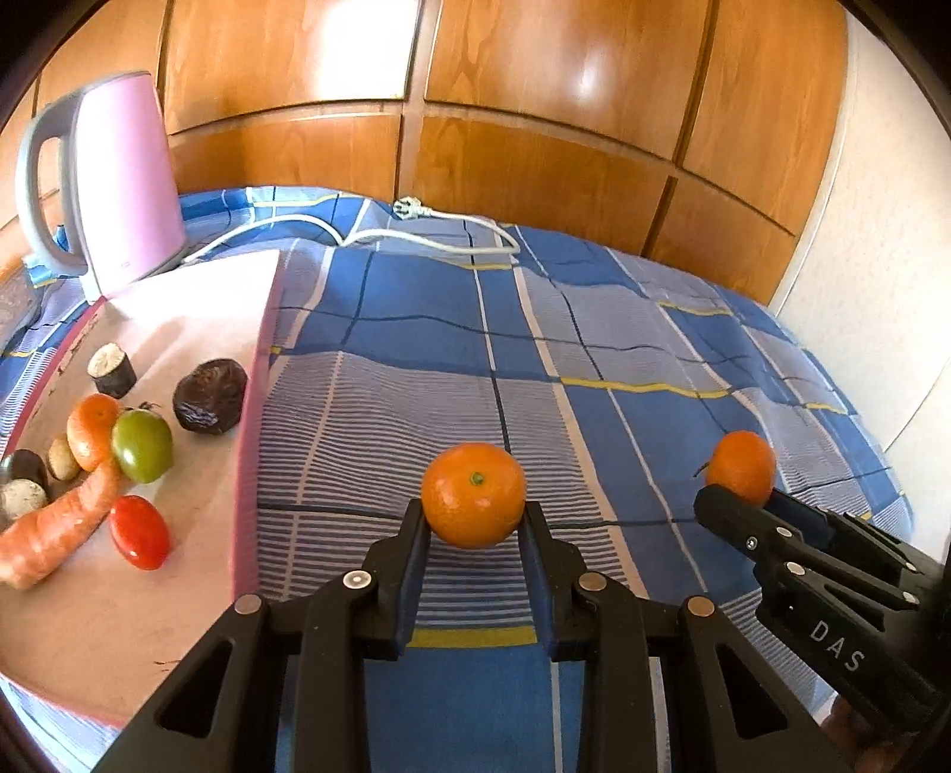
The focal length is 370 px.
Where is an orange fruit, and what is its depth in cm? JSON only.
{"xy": [474, 487], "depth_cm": 9.9}
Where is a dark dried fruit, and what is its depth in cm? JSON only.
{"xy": [209, 395], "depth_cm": 13.7}
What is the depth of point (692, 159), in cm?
38.0
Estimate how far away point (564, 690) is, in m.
0.100
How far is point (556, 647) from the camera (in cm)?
6.5
